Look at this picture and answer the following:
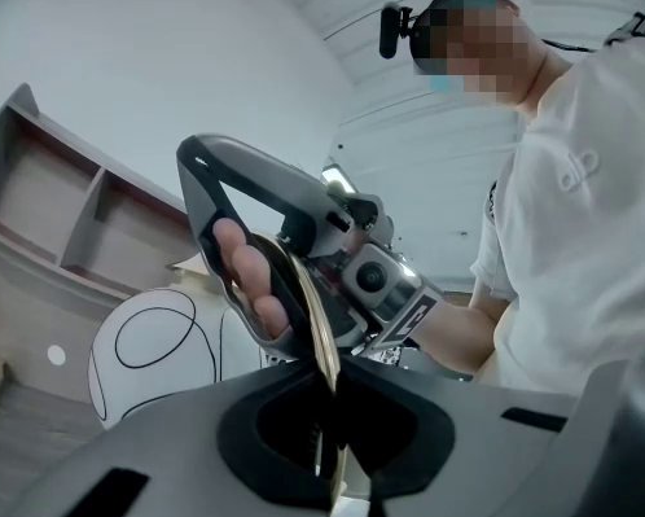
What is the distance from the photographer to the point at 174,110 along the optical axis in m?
0.430

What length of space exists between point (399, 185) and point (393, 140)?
57.5cm

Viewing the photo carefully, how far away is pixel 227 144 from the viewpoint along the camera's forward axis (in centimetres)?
7.8

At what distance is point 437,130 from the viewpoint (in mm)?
1428

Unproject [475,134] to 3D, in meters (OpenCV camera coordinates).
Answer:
(1.365, -1.122, 1.315)

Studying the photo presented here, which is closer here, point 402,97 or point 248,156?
point 248,156

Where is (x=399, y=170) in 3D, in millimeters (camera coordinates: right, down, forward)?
(819, -945, 1916)

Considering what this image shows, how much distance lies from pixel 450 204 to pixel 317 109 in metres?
1.967

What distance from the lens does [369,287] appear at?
0.389 ft

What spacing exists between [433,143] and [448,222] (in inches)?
47.59

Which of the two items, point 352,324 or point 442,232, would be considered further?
point 442,232

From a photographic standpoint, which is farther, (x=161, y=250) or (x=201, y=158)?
(x=161, y=250)

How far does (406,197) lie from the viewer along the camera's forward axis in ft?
7.261

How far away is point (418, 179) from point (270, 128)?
180.2 cm

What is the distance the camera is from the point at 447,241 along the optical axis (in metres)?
2.701

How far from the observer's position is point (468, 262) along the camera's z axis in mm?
2989

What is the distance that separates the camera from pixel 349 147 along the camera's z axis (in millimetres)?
1837
